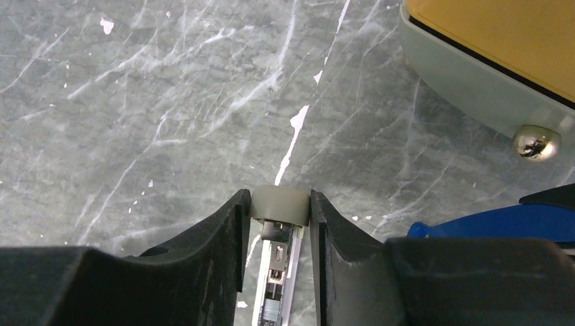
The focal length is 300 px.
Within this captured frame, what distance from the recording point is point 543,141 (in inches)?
6.54

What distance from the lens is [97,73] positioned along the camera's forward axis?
0.246 m

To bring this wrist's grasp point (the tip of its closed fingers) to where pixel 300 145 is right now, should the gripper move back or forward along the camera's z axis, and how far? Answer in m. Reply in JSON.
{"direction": "forward", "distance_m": 0.090}

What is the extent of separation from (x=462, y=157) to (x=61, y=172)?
338 millimetres

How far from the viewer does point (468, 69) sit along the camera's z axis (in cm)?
14.5

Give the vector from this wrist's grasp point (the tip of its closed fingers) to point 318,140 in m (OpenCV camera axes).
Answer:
(0.026, -0.036, 0.089)

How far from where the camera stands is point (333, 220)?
10.1cm

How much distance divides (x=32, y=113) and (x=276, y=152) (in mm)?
214

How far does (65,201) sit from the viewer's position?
25.5cm

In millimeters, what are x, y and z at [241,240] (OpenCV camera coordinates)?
(-22, 33, 123)

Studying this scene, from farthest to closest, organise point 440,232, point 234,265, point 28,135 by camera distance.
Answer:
point 28,135
point 440,232
point 234,265

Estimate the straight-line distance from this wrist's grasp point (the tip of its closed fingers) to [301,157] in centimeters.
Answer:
9.4

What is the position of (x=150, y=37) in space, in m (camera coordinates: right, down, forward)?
(-0.117, -0.102, 0.241)

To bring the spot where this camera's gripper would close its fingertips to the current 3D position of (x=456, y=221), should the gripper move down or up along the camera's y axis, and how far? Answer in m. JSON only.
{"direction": "down", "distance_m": 0.020}

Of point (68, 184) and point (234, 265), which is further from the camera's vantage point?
point (68, 184)

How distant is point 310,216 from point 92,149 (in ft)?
0.706

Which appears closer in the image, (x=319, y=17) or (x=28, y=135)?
(x=319, y=17)

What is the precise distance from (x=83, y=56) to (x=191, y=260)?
0.262m

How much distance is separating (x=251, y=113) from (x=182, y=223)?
110 mm

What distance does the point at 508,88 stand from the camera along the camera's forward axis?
0.143 meters

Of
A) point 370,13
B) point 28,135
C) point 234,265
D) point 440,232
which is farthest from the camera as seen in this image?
point 28,135

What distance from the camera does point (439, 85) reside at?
0.186m

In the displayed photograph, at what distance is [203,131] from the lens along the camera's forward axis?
24.3cm

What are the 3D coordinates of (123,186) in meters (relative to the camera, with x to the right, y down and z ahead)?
(-0.145, 0.021, 0.251)

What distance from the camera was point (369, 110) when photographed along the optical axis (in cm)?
23.4

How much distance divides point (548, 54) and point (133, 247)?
30.3 centimetres
